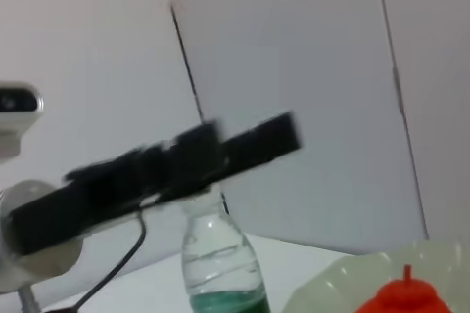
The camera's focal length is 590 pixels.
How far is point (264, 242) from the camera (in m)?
0.89
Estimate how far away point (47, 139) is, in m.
0.84
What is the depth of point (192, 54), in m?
0.90
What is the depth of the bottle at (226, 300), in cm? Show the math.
Actual size ≈ 5.8 cm
Edge pixels: (192, 310), (265, 289)
Size in pixels = √((265 − 192)² + (310 − 289)²) = 76 px
Distance = focal length × actual size ÷ size in pixels = 590 × 5.8 ÷ 76 = 45.0 cm
